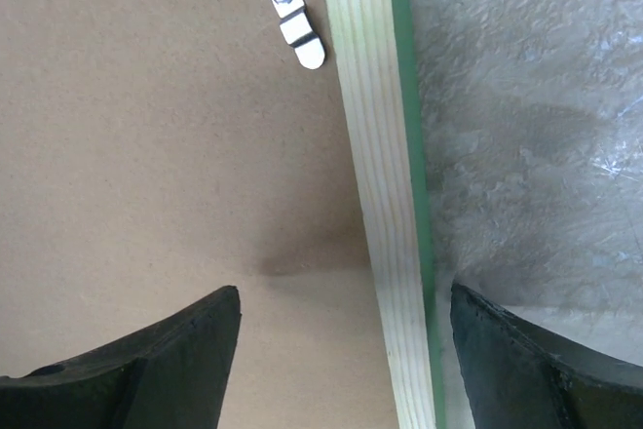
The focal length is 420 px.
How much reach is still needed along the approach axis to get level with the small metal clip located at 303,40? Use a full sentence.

Measured along the approach axis, the fingertips are short of the small metal clip located at 303,40 by 3.1 centimetres.

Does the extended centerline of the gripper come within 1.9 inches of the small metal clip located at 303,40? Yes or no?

No.

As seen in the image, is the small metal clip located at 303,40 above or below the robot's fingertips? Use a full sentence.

In the image, the small metal clip located at 303,40 is above the robot's fingertips.

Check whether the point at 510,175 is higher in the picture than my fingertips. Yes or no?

Yes.

